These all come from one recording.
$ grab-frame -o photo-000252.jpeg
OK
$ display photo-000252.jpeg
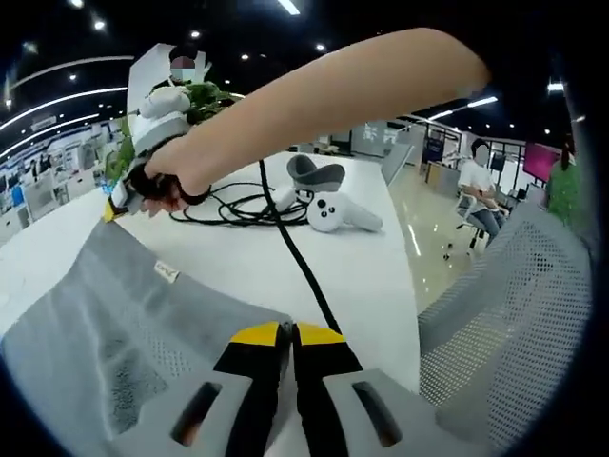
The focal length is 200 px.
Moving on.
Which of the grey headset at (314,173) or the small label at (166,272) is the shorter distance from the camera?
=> The small label.
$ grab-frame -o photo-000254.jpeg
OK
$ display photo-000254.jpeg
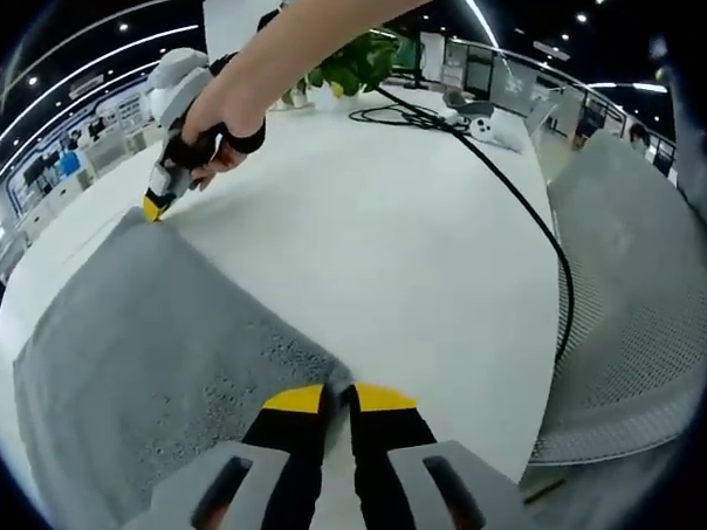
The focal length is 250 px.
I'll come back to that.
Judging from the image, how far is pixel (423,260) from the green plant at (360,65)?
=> About 0.56 m.
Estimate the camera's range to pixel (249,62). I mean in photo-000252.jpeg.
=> About 3.16 m.
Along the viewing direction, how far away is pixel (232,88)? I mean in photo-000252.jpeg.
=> About 4.03 m.
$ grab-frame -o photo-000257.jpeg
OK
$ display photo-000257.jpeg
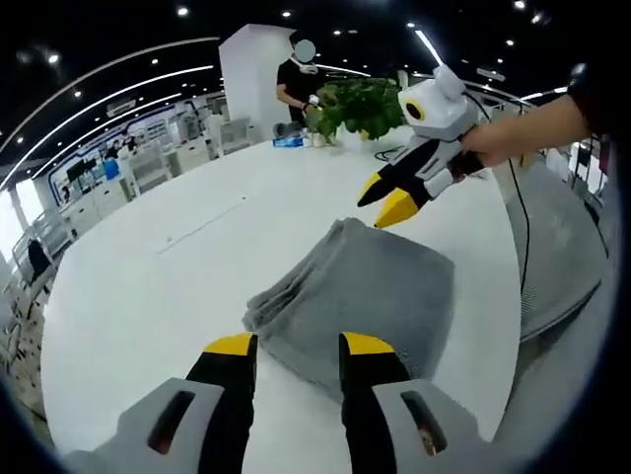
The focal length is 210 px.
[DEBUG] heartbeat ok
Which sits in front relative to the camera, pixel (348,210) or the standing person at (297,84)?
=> Pixel (348,210).
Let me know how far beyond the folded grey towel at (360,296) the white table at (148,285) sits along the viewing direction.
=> About 0.09 m.
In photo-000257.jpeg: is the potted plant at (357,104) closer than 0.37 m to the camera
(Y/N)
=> N.
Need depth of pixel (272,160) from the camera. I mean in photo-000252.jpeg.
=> About 1.02 m.
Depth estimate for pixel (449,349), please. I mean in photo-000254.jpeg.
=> About 0.14 m.
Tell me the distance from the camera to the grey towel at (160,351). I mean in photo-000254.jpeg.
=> About 0.12 m.
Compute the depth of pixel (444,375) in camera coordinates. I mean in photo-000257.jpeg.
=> About 0.14 m.
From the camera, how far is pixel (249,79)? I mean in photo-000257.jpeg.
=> About 2.49 m.
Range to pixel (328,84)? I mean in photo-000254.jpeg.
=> About 0.56 m.
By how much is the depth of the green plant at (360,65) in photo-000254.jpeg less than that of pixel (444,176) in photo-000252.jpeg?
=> 3.49 m.
